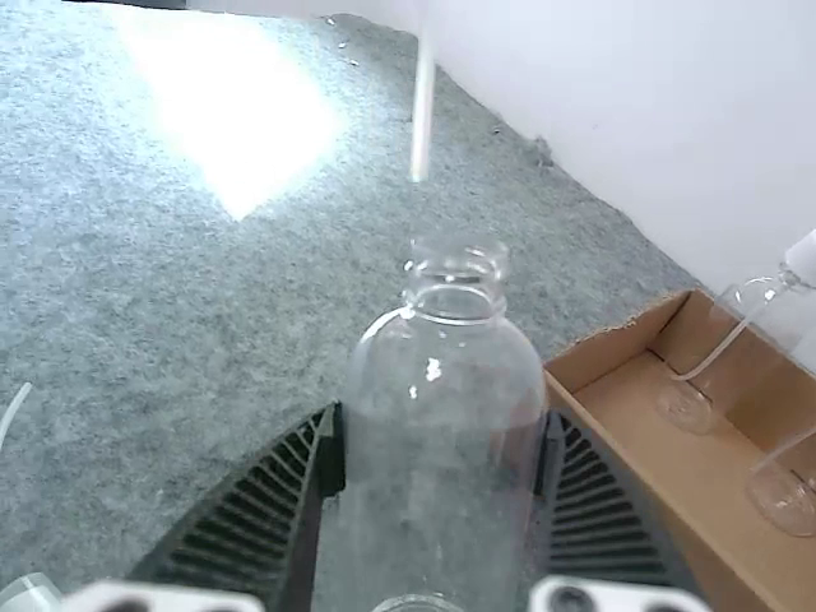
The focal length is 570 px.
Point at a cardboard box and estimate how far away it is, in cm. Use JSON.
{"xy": [698, 472], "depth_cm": 29.1}
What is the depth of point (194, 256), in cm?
29.0
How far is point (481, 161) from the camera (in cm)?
44.7
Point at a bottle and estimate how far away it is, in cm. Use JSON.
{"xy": [443, 400], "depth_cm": 11.4}
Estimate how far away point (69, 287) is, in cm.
25.5
